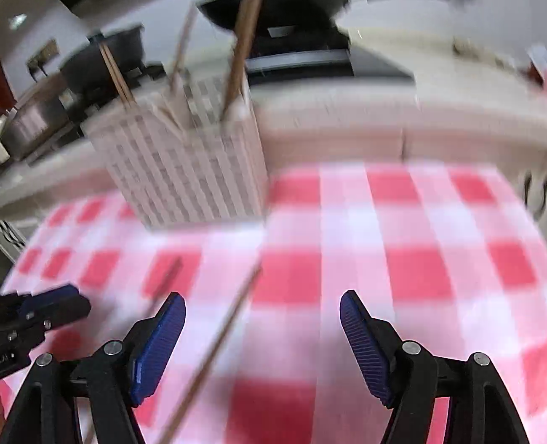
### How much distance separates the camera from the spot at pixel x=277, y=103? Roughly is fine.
25 centimetres

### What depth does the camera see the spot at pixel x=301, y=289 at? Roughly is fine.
20 centimetres

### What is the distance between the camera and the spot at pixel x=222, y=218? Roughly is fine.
26 centimetres

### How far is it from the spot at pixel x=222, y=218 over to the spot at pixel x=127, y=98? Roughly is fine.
18 centimetres

